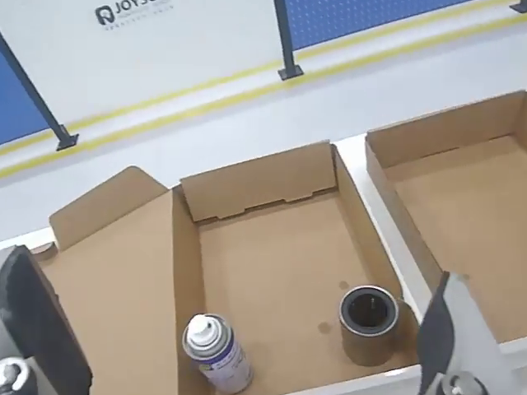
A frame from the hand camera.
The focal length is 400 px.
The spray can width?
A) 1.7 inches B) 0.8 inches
A) 1.7 inches
